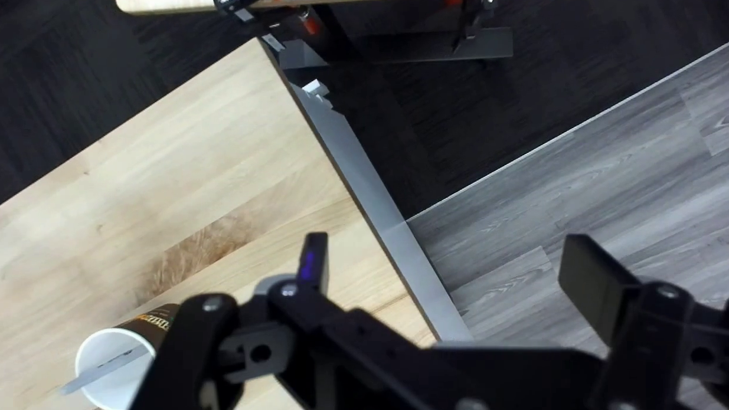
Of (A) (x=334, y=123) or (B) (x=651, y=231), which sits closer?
(A) (x=334, y=123)

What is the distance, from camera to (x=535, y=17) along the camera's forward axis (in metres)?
1.298

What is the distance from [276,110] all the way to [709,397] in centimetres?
174.3

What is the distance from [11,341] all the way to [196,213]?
0.309 meters

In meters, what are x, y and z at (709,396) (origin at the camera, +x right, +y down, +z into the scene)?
(1.146, 0.637, 1.440)

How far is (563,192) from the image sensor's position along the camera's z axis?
1364 mm

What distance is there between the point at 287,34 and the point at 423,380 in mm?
744

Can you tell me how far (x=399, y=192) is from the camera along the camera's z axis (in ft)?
4.602

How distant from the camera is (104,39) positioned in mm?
1434

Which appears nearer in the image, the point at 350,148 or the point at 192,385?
the point at 192,385

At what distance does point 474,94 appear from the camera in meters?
1.341

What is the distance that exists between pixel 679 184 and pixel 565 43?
0.562m

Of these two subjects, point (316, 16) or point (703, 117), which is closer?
point (316, 16)

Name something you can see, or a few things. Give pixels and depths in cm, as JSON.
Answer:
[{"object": "brown cup", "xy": [125, 381], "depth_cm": 47.2}, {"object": "pen", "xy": [104, 370], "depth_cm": 44.4}]

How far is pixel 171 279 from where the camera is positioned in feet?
1.735

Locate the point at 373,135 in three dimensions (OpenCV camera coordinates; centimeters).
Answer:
(2.8, -22.1, 138.2)

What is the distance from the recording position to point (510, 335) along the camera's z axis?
4.753ft

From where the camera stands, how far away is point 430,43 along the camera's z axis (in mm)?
1276
